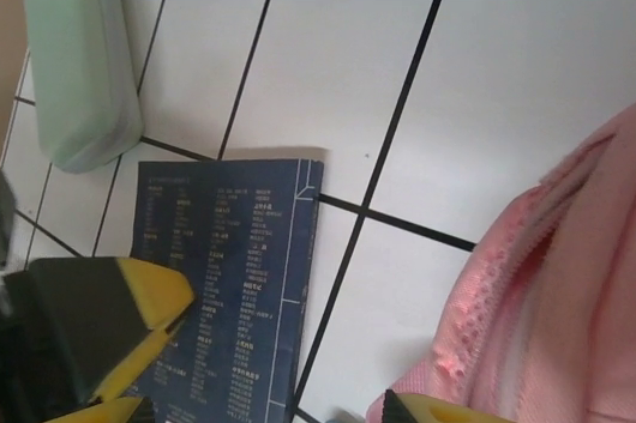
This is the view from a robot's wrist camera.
Question: Where would you grab the pale green case at [88, 112], its right or left side, to pull it out toward the nearest side edge of the image?
Answer: left

Question: Which vertical rule-of-thirds line is the bag at [547, 285] nearer to: right or left?
Answer: right

